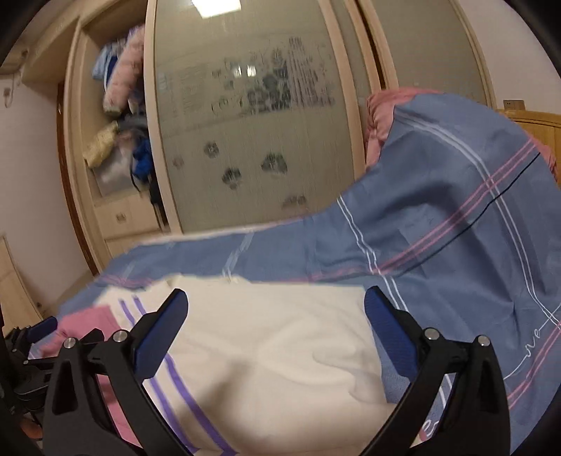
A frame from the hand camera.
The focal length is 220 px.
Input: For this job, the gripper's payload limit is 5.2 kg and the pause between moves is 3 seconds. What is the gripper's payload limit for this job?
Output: 5.2 kg
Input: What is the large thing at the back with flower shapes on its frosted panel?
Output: It is a wardrobe with sliding doors.
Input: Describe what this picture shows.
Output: A gripper with two black fingers is over a bed with pale cloth and blue striped bedding, with a wardrobe behind it.
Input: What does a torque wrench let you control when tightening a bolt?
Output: The tightening torque
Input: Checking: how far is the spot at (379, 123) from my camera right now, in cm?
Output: 53.8 cm
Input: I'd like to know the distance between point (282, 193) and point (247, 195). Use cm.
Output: 13.2 cm
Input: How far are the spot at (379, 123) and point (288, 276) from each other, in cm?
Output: 51.1 cm
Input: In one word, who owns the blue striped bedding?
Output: Unknown
